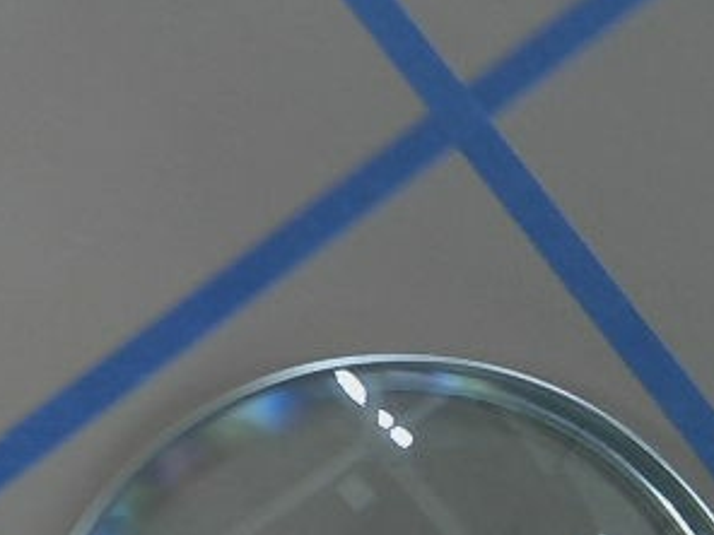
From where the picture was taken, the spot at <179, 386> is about 10.0 in away.
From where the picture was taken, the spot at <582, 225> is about 10.7 in away.
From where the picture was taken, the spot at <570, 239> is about 10.7 in away.
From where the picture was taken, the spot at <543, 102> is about 10.8 in away.
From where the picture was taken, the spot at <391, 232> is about 10.5 in away.
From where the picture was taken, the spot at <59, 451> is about 9.8 in away.
